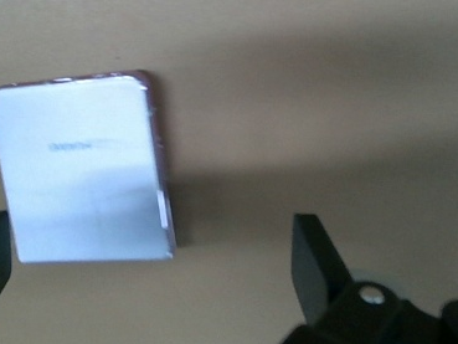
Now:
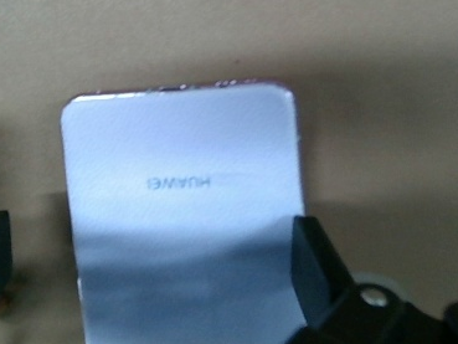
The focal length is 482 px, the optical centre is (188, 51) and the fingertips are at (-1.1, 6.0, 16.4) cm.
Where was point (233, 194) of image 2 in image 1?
[107, 153]
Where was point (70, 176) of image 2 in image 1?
out of view
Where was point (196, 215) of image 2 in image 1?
[82, 168]
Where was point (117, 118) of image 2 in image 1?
[25, 103]
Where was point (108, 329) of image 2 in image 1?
[33, 249]
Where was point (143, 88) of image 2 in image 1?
[43, 81]
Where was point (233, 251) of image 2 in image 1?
[110, 192]
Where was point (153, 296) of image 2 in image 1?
[60, 225]
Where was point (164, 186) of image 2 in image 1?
[60, 149]
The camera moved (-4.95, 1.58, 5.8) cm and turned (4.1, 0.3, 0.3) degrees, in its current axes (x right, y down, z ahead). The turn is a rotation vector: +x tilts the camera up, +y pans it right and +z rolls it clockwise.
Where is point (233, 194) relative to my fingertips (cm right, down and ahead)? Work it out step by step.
In image 1: (107, 153)
Lens distortion: small
Corrected for the turn = (107, 153) rotated by (-4.1, -0.3, -0.3) degrees = (104, 190)
Shift in x = 104 - 233 = -129 px
Pixels from centre = 104 - 188 = -84 px
Depth = (focal length * move right - pixels from centre * move ahead) / shift = (482 * (-4.95) - (-84) * 5.8) / (-129) = (-2385.9 - (-487.2)) / (-129) = -1898.7 / (-129) = 14.7 cm
Right of the camera = (x - centre x) * depth / focal length = (233 - 188) * 14.7 / 482 = 1.4 cm
Down from the camera = (y - centre y) * depth / focal length = (194 - 51) * 14.7 / 482 = 4.4 cm
Offset = (right, down, depth) - fingertips = (1.4, 4.4, 14.7) - (-1.1, 6.0, 16.4) = (2.5, -1.6, -1.7) cm
Would closing now pinch that exact spot? maybe
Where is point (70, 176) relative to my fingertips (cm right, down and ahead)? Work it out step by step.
In image 1: out of view, so can't triangulate
Depth by eye ≈ 15.3 cm
Right of the camera = (x - centre x) * depth / focal length = (70 - 188) * 15.3 / 482 = -3.7 cm
Down from the camera = (y - centre y) * depth / focal length = (176 - 51) * 15.3 / 482 = 4.0 cm
Offset = (right, down, depth) - fingertips = (-3.7, 4.0, 15.3) - (-1.1, 6.0, 16.4) = (-2.6, -2.0, -1.1) cm
Would closing now pinch that exact spot? no
